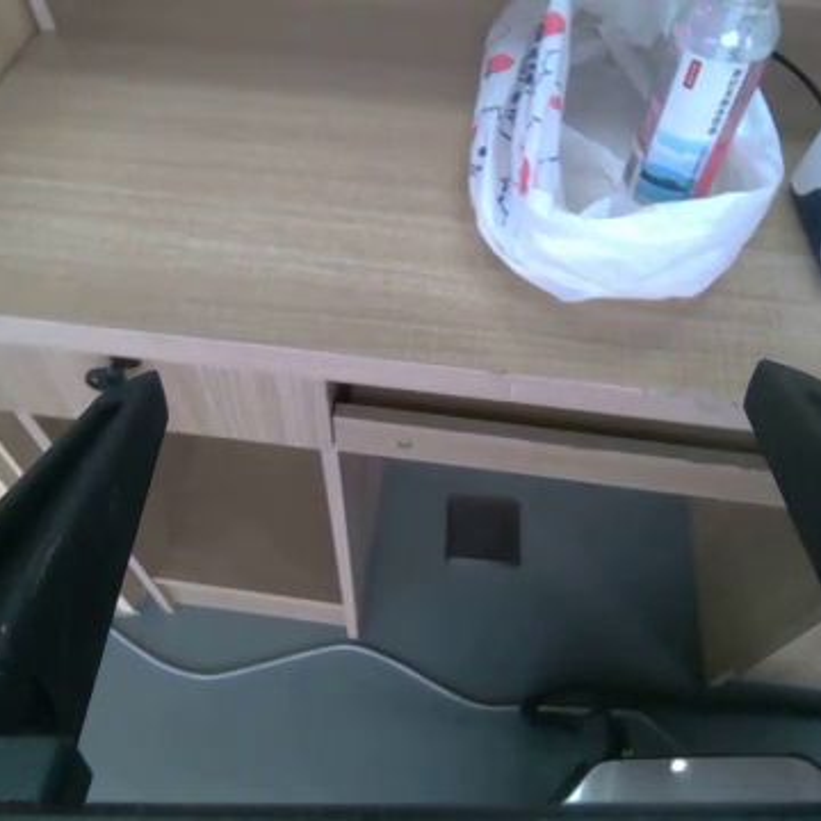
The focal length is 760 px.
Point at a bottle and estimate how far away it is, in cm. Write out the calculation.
Location: (719, 42)
Endpoints: (657, 80), (740, 117)
Span in the image = sqrt((740 - 657)^2 + (117 - 80)^2) = 91 px
Actual span: about 5.2 cm
Depth = focal length * actual span / span in the image = 760 * 5.2 / 91 = 43.4 cm
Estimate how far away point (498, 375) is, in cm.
46.5
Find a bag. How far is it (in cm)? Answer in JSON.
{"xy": [594, 247], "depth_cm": 43.5}
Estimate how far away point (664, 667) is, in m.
1.068
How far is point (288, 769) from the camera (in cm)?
99.8
